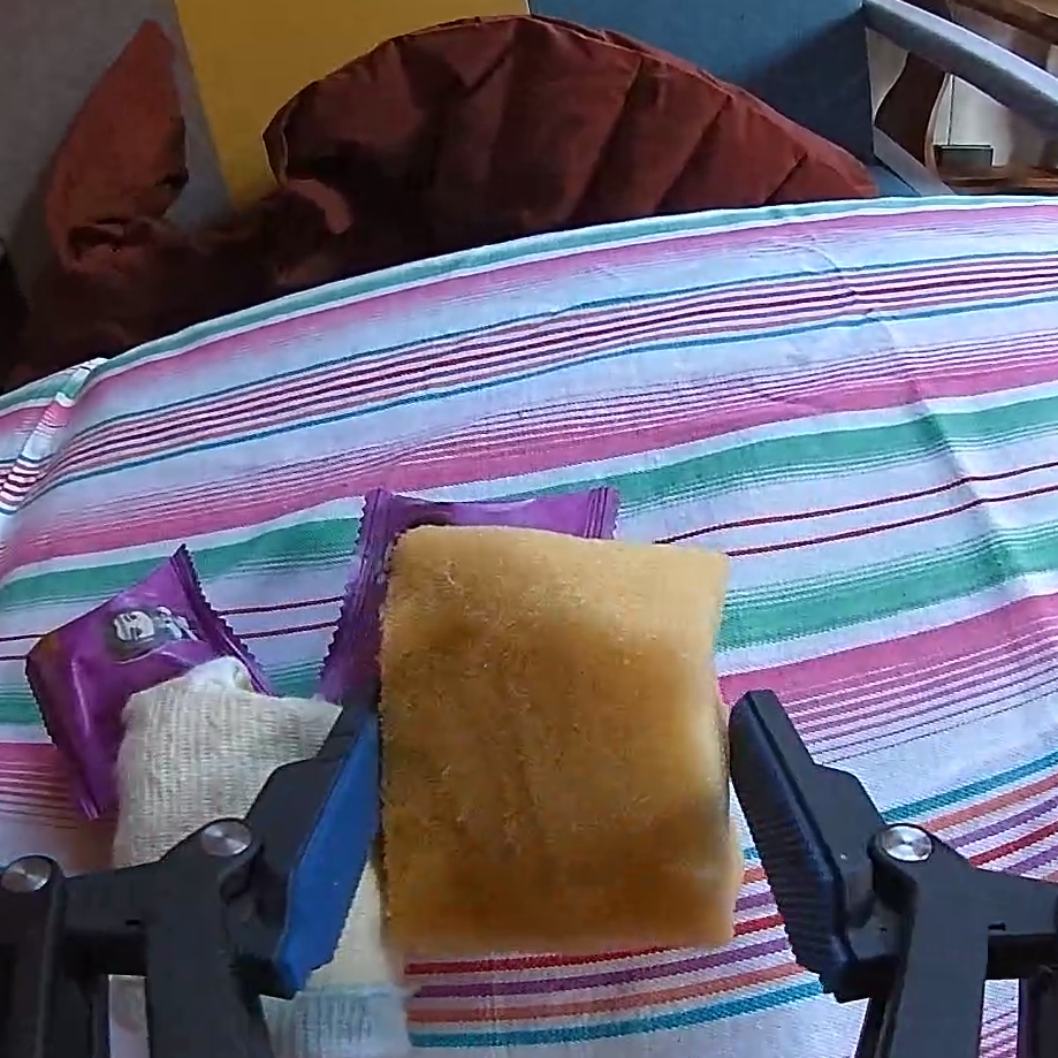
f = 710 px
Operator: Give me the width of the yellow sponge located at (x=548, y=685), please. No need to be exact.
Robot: 5 cm.
